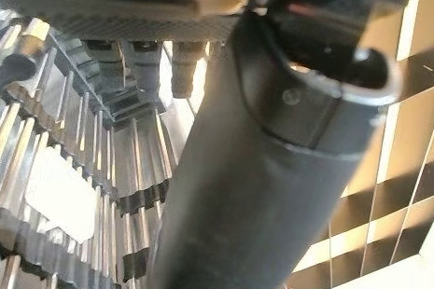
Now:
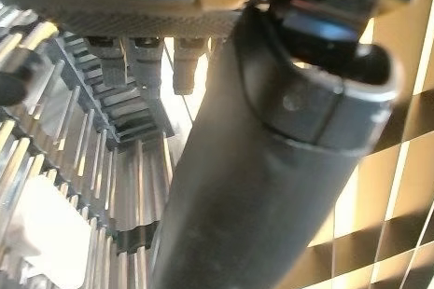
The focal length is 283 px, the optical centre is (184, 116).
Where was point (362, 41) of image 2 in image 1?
on the gripper
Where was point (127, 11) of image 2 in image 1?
on the gripper
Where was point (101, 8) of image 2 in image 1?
on the gripper
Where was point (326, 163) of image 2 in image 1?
on the gripper
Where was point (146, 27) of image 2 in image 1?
on the gripper
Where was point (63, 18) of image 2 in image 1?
on the gripper
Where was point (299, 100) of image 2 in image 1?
on the gripper
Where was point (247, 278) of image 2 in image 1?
on the gripper
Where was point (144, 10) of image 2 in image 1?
on the gripper
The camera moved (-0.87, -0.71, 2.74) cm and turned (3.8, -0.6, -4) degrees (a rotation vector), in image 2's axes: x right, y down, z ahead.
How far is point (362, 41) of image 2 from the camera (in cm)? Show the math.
Match in image 1: it moves with the camera, so can't triangulate
Depth by eye ≈ 5.4 cm
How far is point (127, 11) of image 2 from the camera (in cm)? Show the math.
Match in image 1: it moves with the camera, so can't triangulate
Depth by eye ≈ 6.3 cm
